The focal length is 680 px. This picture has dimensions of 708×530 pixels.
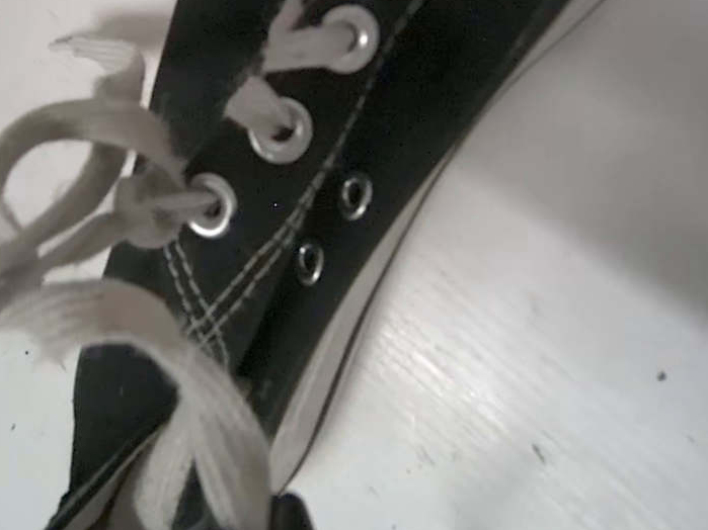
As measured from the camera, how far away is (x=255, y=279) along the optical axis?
0.127 m

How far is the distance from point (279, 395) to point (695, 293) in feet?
0.264

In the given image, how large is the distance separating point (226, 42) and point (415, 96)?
46 millimetres

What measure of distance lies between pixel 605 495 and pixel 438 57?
0.092 metres

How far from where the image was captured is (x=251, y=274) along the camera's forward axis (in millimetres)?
127

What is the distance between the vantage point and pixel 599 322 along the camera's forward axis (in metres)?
0.148

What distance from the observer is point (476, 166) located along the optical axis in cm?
15.0

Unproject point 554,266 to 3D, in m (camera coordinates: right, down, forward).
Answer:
(0.039, -0.001, 0.149)

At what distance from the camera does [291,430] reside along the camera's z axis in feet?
0.556

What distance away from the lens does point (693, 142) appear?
13.3 centimetres

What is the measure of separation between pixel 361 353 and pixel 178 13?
87 mm

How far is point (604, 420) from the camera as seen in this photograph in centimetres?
15.3

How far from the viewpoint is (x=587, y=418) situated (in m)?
0.154

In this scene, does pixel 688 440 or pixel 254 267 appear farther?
pixel 688 440

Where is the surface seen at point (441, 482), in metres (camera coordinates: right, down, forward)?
(0.018, 0.045, 0.172)

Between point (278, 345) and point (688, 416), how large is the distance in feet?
0.253

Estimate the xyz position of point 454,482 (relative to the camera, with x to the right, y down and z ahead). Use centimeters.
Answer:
(2.1, 4.4, 17.0)

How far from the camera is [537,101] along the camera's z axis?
0.141 m

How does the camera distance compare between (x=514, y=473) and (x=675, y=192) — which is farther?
(x=514, y=473)
